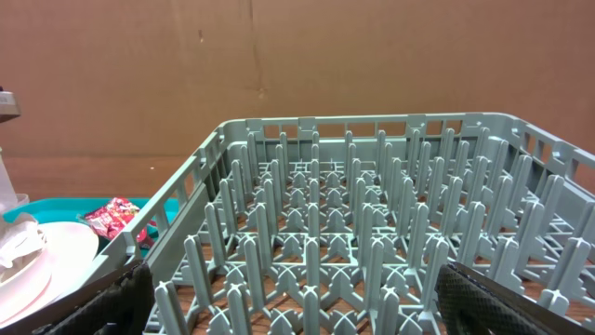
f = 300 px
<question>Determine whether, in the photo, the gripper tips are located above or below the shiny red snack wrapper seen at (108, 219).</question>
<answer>below</answer>
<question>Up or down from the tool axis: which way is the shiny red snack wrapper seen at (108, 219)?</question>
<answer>down</answer>
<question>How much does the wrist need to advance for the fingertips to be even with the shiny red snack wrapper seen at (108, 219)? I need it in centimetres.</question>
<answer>around 26.7 centimetres</answer>
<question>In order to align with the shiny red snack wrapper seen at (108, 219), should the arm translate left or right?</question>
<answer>left</answer>
